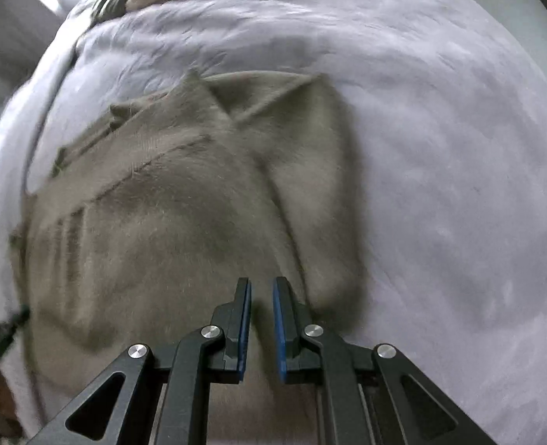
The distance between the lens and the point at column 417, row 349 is 4.2in.
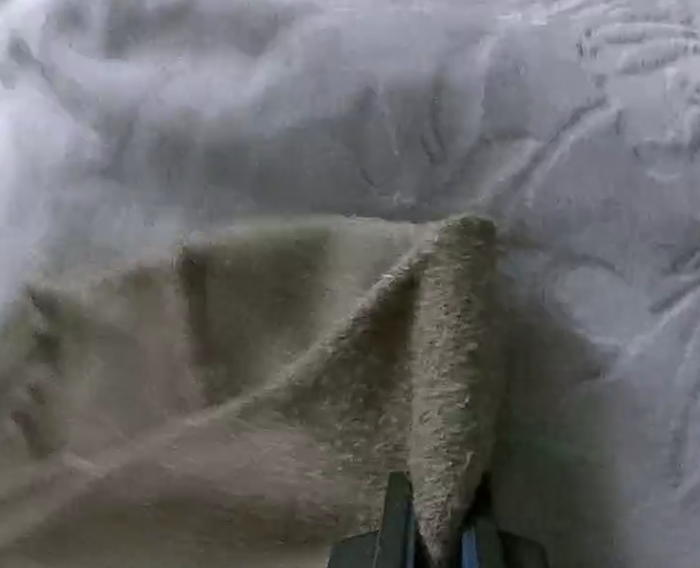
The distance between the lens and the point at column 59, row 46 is 12.1in.
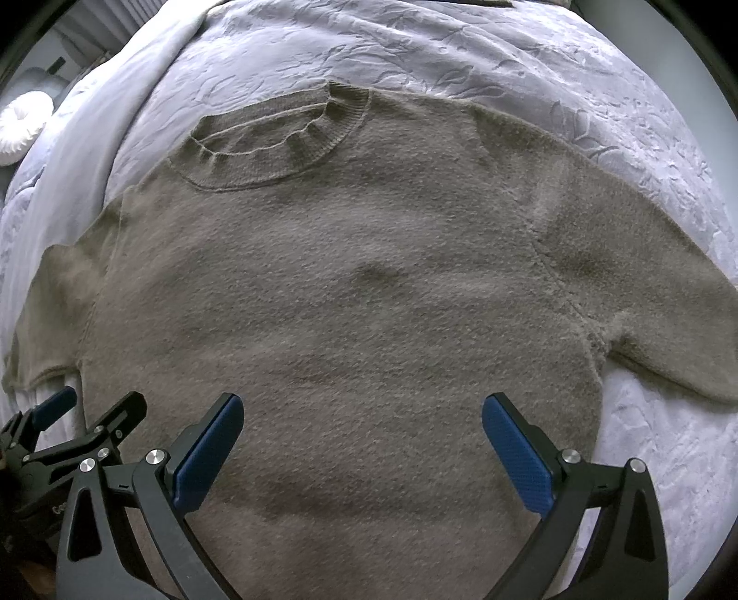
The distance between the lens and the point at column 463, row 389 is 5.1in.
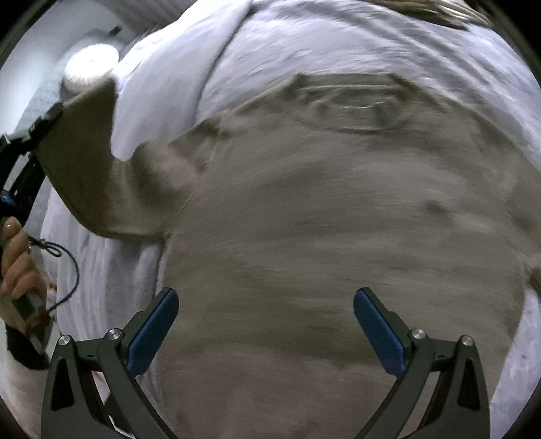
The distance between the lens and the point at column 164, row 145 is 10.5in.
